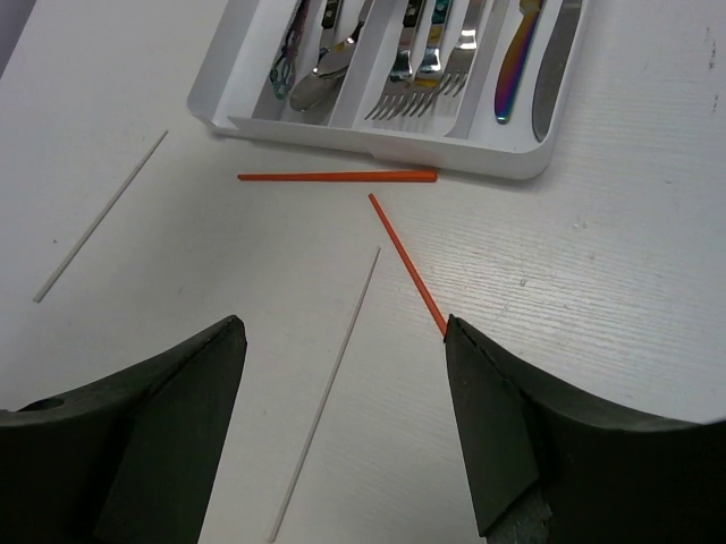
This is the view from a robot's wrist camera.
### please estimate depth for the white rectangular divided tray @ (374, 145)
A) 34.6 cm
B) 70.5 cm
A

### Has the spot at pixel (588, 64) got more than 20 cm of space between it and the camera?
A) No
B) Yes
B

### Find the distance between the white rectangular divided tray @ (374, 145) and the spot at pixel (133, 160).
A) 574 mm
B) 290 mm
B

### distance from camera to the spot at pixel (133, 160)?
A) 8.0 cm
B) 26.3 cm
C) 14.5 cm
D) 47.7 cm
D

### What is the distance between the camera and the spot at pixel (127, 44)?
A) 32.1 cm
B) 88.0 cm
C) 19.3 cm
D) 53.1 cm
D

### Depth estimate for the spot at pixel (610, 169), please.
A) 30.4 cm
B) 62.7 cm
A

